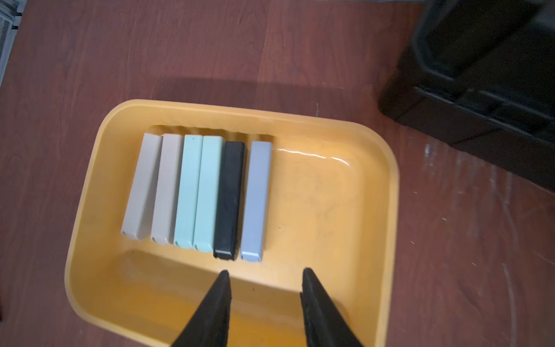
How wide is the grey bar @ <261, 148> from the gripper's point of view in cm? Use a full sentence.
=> The physical width of the grey bar @ <261, 148> comes out to 2.8cm.
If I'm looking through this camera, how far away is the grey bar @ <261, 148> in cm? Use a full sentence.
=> Seen from the camera, the grey bar @ <261, 148> lies at a depth of 24.9cm.
